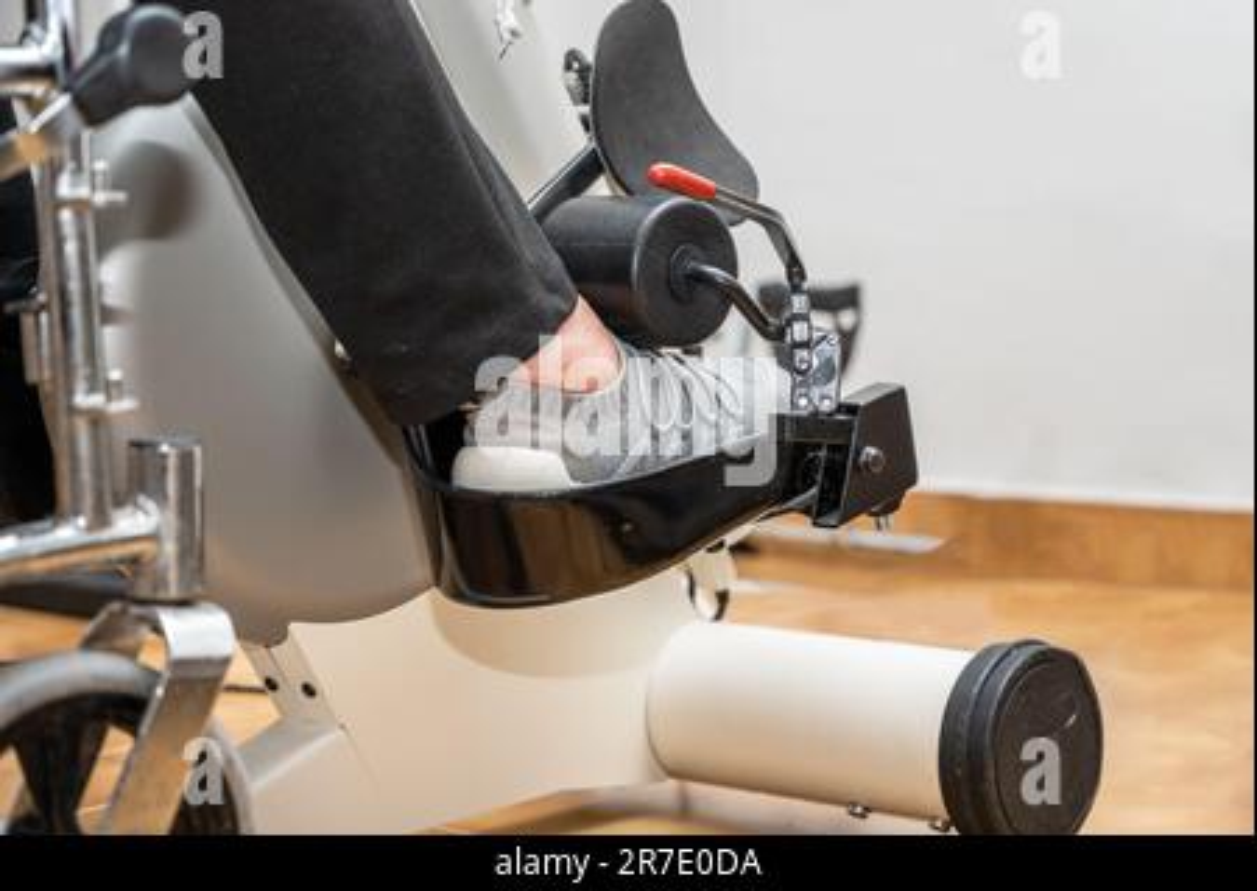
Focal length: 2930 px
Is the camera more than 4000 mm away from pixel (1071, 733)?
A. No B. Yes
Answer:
A.
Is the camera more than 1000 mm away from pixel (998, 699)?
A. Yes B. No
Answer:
A.
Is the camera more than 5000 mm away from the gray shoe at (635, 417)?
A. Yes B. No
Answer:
B.
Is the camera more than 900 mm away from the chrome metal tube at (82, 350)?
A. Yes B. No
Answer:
A.
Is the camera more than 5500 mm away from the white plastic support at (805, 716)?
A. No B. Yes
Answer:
A.
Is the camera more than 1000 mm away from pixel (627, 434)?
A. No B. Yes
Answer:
B.
